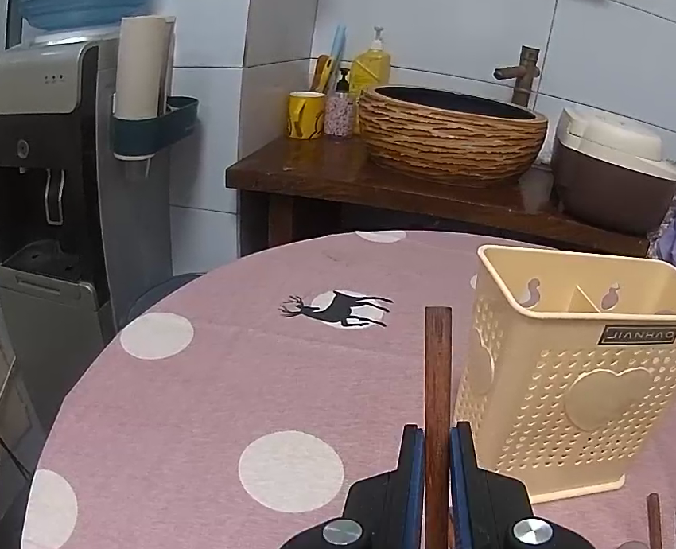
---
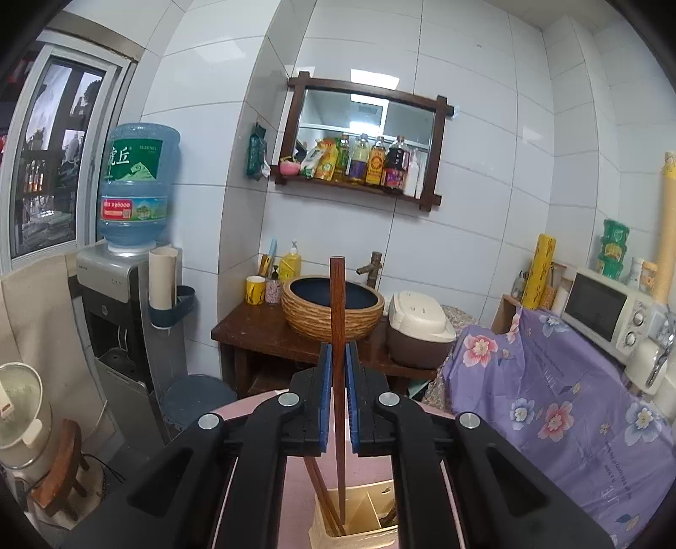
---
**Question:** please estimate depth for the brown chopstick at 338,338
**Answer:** 118 millimeters

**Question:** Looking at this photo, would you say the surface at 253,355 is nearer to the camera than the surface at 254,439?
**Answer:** no

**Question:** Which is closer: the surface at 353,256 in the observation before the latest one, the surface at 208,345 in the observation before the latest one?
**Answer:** the surface at 208,345 in the observation before the latest one

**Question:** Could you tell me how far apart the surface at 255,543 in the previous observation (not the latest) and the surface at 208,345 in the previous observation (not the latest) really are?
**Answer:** 201 millimeters

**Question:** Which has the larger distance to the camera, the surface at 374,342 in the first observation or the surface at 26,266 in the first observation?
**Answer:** the surface at 26,266 in the first observation

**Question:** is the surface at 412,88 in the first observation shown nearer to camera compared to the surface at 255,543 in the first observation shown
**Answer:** no

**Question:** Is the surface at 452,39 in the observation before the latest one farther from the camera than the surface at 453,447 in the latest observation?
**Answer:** yes

